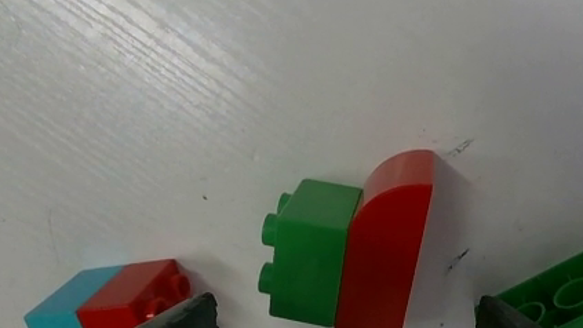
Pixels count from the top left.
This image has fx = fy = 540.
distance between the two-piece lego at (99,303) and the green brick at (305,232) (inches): 3
